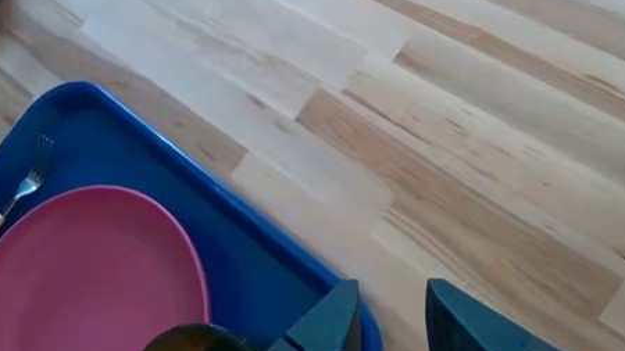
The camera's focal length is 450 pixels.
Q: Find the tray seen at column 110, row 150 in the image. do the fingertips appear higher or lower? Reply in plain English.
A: In the image, the fingertips appear lower than the tray seen at column 110, row 150.
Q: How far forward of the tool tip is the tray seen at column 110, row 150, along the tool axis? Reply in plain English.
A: 354 millimeters.
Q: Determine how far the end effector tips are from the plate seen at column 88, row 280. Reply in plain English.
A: It measures 405 millimeters.
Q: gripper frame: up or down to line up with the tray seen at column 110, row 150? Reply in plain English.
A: In the gripper's frame, pointing straight at the tray seen at column 110, row 150 requires the gripper to move down.
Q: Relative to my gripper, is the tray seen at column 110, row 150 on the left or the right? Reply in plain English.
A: Confirmed: left.
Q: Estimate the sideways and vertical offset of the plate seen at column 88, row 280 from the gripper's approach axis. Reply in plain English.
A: The gripper should go 259 millimeters to the left and 145 millimeters down.
